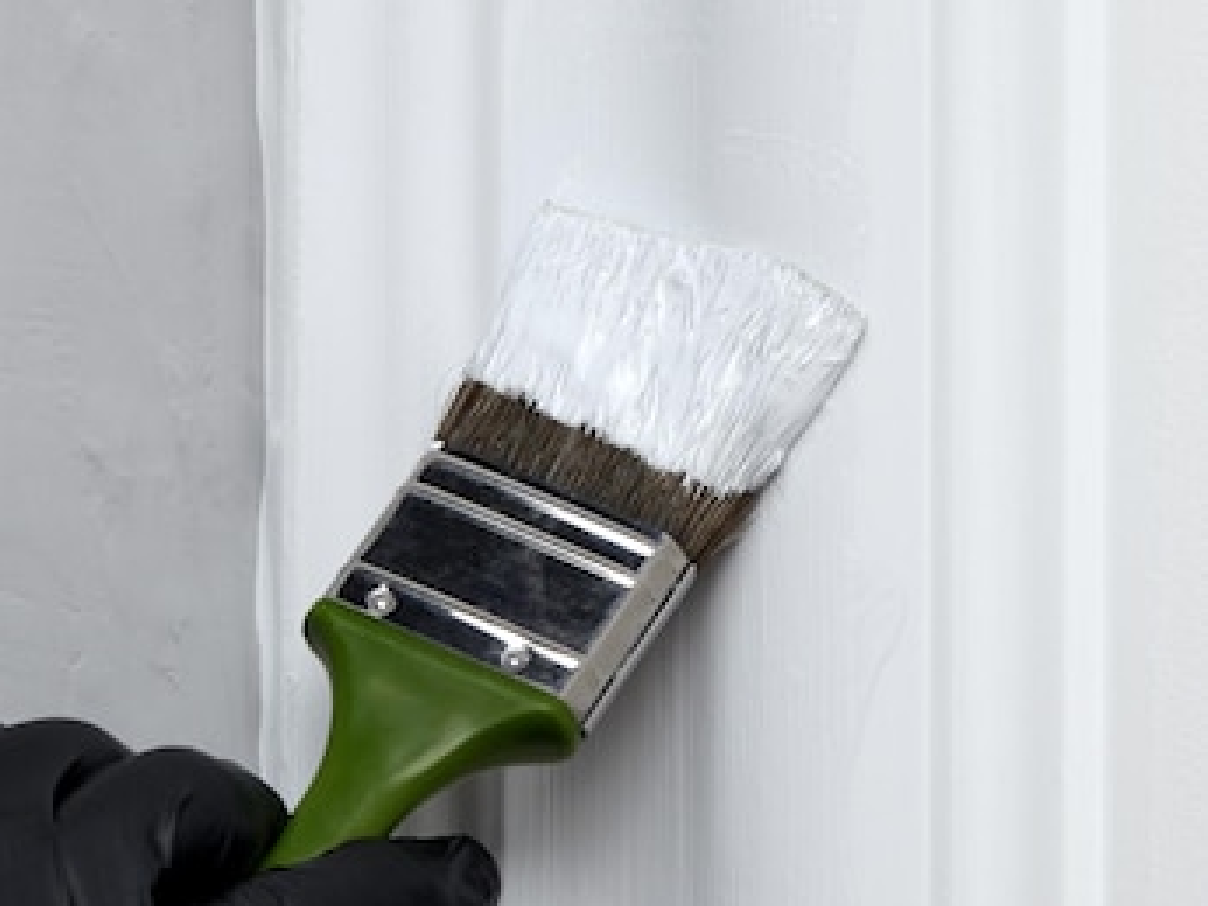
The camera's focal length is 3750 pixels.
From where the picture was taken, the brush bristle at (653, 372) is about 60.1 centimeters away.
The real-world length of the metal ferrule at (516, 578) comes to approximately 4.9 centimeters.
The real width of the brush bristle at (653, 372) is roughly 4.7 centimeters.
